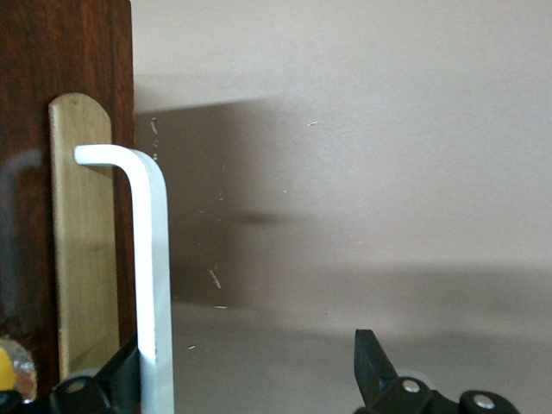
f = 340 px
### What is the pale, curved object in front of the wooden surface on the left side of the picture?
A handle.

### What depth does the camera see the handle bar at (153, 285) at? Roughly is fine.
I'd say 12 centimetres.

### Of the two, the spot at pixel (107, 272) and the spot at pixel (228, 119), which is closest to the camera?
Looks like the spot at pixel (107, 272).

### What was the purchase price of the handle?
The photo does not show its price.

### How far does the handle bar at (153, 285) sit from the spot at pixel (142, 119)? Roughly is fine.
About 21 centimetres, straight-line.

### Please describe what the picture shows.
The picture shows a pale handle with a light wood-toned backing plate on a dark brown wooden surface at the left, a plain greyish wall with a shadow and small marks behind it, and black gripper fingers at the bottom edge.

